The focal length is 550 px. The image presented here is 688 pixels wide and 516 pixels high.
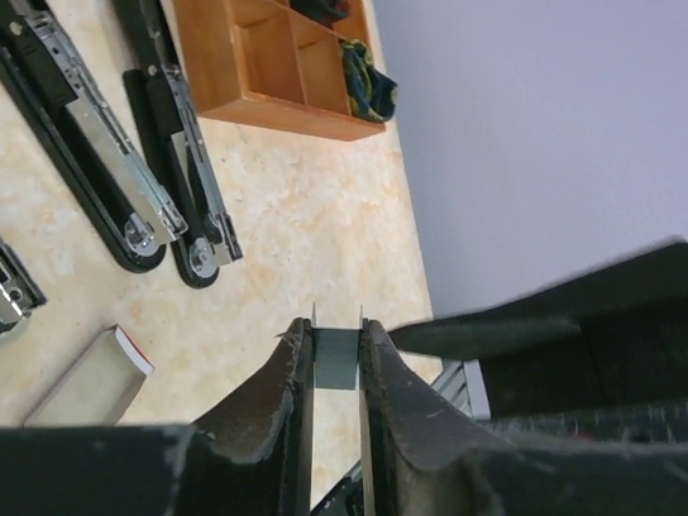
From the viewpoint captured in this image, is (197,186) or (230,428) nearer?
(230,428)

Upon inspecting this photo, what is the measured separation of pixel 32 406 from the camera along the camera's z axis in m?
0.273

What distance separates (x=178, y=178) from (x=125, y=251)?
6.6cm

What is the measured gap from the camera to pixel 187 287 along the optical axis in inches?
14.93

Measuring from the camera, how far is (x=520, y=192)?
787 millimetres

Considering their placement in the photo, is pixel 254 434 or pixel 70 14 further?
pixel 70 14

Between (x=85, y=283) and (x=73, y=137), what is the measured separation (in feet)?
0.272

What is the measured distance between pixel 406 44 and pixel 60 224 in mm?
664

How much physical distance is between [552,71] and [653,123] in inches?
5.79

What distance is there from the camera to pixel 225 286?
415 millimetres

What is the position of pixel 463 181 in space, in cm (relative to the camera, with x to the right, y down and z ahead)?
(17.9, -11.4, 82.2)

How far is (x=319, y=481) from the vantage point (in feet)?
1.584

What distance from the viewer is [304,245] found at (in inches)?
20.45

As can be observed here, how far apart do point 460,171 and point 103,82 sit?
58.1 cm

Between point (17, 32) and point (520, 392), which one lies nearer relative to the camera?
point (520, 392)

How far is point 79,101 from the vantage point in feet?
0.959

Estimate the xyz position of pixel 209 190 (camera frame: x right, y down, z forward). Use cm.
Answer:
(-9.2, -4.6, 37.0)

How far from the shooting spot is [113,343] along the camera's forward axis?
0.313 m

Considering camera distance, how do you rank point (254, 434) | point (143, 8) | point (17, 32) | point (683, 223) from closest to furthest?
point (254, 434) < point (17, 32) < point (143, 8) < point (683, 223)

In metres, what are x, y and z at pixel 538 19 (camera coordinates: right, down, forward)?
(0.265, -0.326, 0.748)

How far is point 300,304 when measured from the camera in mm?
502

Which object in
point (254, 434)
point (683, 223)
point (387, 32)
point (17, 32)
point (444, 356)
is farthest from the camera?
point (387, 32)

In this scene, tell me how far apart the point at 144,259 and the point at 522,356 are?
0.230 m
